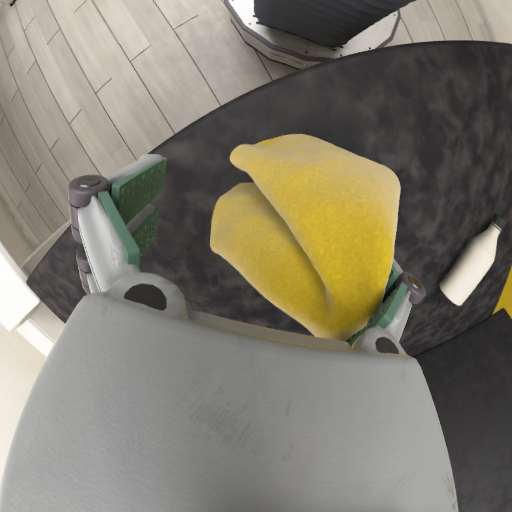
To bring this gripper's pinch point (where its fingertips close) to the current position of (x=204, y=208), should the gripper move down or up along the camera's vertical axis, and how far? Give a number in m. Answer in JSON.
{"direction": "up", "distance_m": 0.049}

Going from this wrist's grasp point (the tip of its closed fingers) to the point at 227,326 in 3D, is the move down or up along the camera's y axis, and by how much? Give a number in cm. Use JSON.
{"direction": "down", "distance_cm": 3.0}

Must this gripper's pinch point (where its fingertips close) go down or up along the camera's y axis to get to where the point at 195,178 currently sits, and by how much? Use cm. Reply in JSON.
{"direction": "up", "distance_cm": 8.4}

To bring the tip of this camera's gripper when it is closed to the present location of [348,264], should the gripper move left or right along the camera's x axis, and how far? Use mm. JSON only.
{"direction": "right", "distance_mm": 42}

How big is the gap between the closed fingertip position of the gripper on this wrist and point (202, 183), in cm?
18.6

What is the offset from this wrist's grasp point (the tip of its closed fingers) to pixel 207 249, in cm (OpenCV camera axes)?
(-7.3, 0.6, 21.6)

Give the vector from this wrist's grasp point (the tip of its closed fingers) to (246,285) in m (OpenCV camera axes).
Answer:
(-0.015, 0.065, 0.256)

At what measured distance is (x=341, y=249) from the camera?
0.332 ft

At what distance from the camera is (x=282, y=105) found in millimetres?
223

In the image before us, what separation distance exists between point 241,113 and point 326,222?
0.646 feet

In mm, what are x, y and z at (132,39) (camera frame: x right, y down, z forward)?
(-547, -959, 588)

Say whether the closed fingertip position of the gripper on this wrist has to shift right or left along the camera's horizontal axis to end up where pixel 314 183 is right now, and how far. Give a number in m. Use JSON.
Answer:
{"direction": "right", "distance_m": 0.035}

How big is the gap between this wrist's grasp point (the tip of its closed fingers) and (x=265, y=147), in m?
0.114

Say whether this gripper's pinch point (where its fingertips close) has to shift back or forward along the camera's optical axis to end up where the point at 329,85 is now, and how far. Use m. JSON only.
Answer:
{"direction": "forward", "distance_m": 0.076}

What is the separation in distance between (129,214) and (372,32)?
2.881ft

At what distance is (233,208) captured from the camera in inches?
7.67

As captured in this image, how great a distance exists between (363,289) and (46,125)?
63.08 inches

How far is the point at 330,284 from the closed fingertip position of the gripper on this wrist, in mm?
53

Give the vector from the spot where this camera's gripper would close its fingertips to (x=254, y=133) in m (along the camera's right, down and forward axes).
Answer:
(-0.001, -0.128, 0.116)

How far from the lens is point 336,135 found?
0.240 meters
